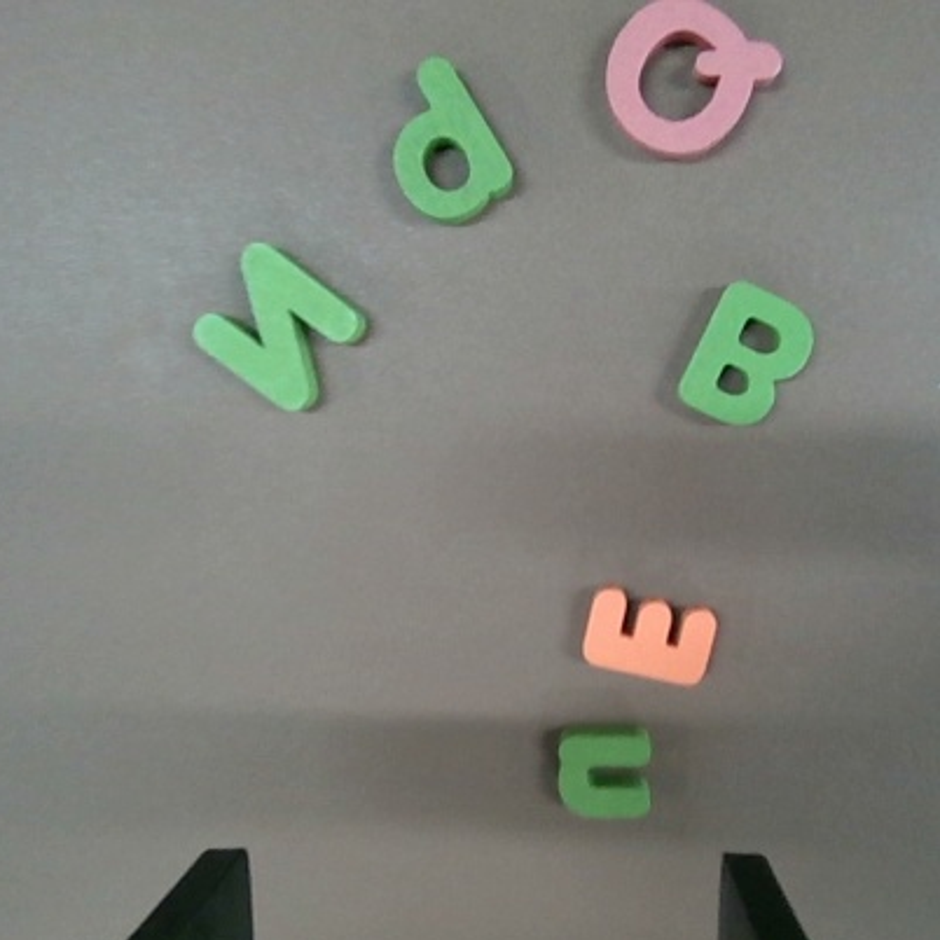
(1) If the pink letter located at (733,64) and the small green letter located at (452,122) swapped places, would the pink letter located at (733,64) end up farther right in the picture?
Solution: no
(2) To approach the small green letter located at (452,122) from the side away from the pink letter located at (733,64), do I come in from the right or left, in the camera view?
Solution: left
